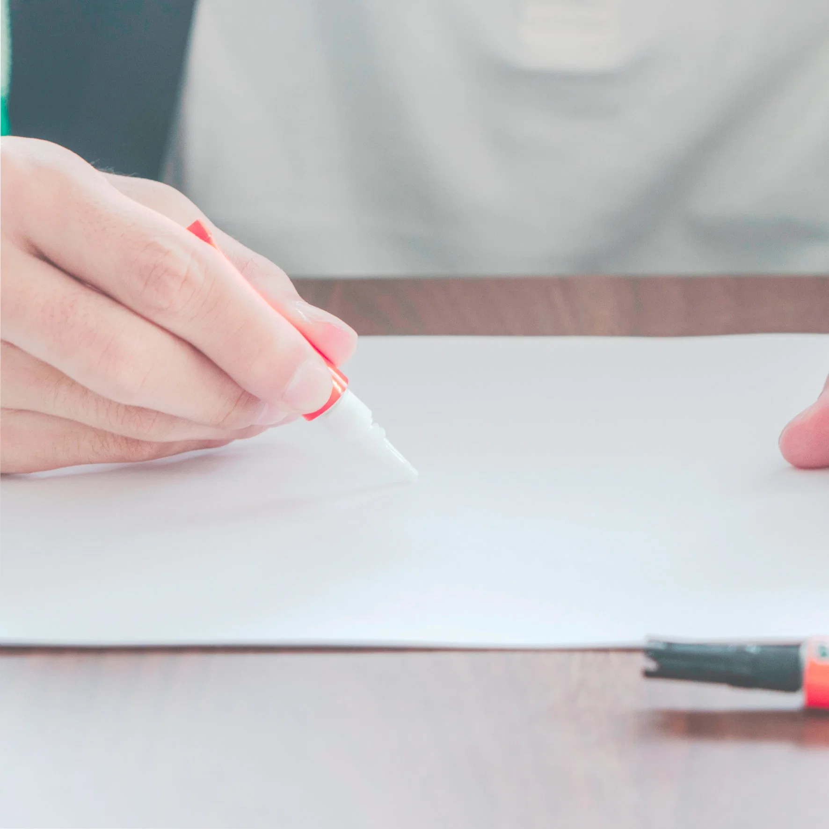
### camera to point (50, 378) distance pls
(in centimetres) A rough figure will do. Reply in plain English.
The depth of point (50, 378) is 42 centimetres.

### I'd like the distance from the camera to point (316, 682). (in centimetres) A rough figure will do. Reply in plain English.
Point (316, 682) is at a depth of 32 centimetres.

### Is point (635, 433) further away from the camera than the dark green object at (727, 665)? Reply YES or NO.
YES.

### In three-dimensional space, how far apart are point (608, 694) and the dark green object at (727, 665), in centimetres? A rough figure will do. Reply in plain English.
The vector from point (608, 694) to the dark green object at (727, 665) has a length of 3 centimetres.

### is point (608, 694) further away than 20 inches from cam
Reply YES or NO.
NO.

